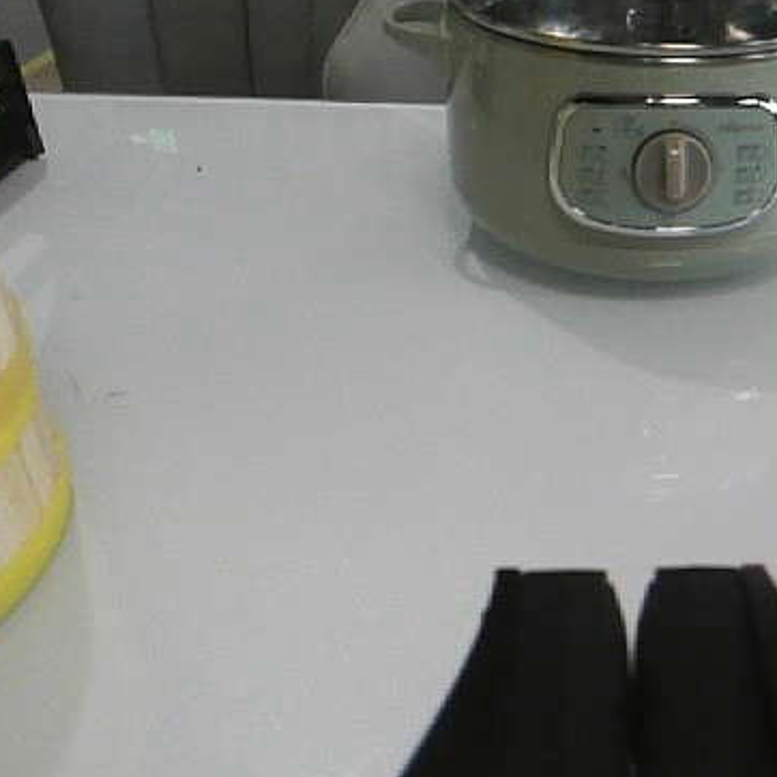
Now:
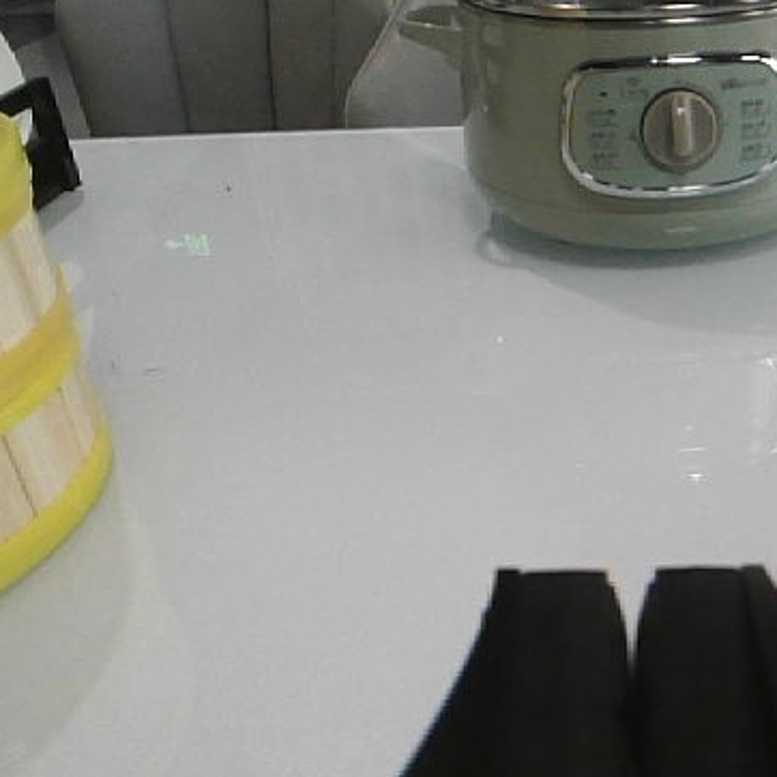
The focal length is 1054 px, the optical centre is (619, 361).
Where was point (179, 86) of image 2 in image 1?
[149, 9]
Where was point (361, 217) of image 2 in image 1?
[338, 214]
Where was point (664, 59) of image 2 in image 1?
[660, 98]
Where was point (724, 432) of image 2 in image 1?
[700, 509]
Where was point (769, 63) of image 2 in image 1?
[768, 107]
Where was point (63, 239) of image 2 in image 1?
[23, 219]
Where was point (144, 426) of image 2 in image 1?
[106, 462]
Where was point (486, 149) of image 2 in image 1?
[470, 165]
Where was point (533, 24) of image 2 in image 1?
[525, 49]
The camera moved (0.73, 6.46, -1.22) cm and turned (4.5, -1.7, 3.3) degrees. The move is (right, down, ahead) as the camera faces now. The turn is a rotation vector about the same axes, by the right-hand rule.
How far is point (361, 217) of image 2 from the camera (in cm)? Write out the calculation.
Match in image 1: (338, 214)
Lens distortion: small
Without the rotation = (338, 214) rotated by (-4.5, 1.7, -3.3) degrees = (368, 314)
Shift in y = 314 - 217 = 97 px
Pixels from centre = 314 - 361 = -47 px
Depth = (focal length * move down - pixels from centre * move ahead) / shift = (1054 * 6.46 - (-47) * (-1.22)) / 97 = (6808.84 - 57.34) / 97 = 6751.5 / 97 = 69.6 cm
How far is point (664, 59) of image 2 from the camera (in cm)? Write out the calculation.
Match in image 1: (660, 98)
Lens distortion: small
Without the rotation = (660, 98) rotated by (-4.5, 1.7, -3.3) degrees = (678, 181)
Shift in y = 181 - 59 = 122 px
Pixels from centre = 181 - 361 = -180 px
Depth = (focal length * move down - pixels from centre * move ahead) / shift = (1054 * 6.46 - (-180) * (-1.22)) / 122 = (6808.84 - 219.6) / 122 = 6589.24 / 122 = 54.0 cm
